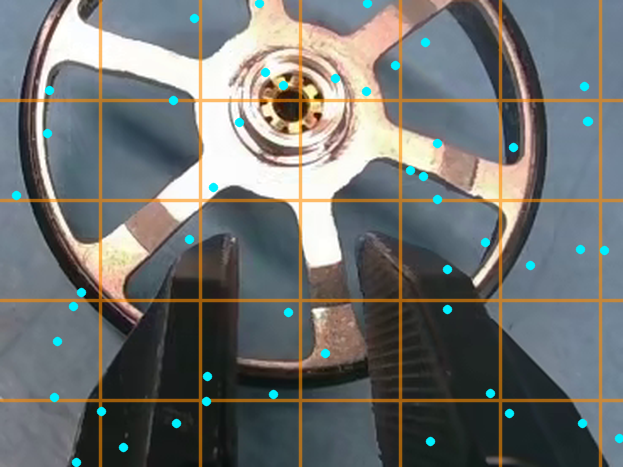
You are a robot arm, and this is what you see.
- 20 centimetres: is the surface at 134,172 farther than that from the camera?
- Nope
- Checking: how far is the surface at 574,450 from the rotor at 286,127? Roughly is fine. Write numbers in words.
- Six centimetres
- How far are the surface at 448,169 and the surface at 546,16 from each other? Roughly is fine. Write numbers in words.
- Nine centimetres
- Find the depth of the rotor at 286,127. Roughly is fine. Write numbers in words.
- Ten centimetres
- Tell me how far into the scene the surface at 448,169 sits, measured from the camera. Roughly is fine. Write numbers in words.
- Eleven centimetres
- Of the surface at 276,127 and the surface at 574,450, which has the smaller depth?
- The surface at 574,450
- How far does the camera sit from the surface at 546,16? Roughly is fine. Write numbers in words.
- Eighteen centimetres
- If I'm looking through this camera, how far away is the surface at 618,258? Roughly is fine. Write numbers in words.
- Fifteen centimetres
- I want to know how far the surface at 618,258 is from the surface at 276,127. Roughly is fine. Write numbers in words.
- Nine centimetres
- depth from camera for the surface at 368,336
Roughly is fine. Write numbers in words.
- Nine centimetres
